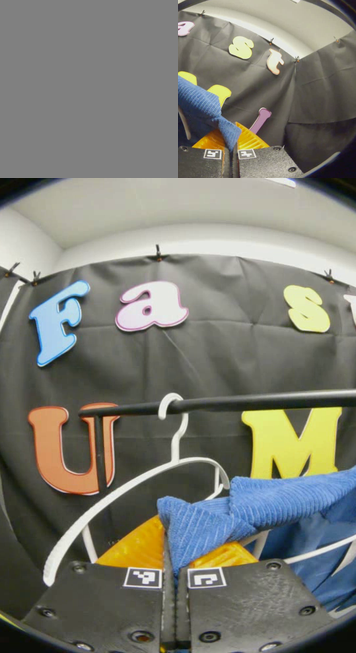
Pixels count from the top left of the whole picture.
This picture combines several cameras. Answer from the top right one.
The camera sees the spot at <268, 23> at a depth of 193 cm.
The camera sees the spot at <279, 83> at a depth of 93 cm.
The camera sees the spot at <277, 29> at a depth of 202 cm.
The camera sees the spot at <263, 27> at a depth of 175 cm.
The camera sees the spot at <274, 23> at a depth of 198 cm.
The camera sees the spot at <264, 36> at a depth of 103 cm.
